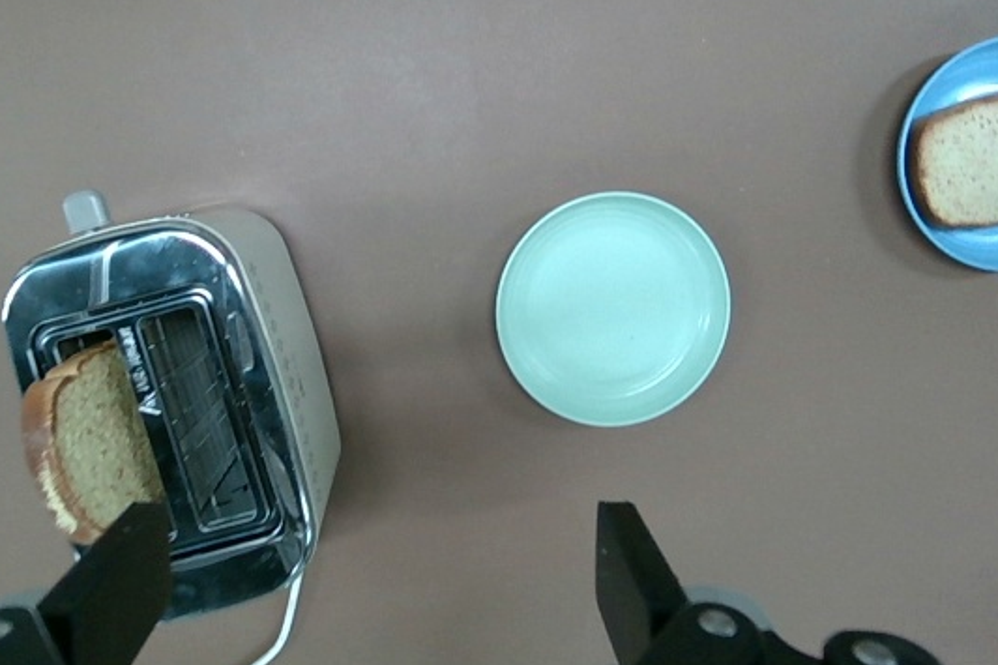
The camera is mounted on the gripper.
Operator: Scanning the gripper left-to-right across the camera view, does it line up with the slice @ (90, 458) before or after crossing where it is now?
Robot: Before
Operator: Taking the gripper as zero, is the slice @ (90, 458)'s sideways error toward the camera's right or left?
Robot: Left
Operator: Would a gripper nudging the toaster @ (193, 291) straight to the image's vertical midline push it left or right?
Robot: Right
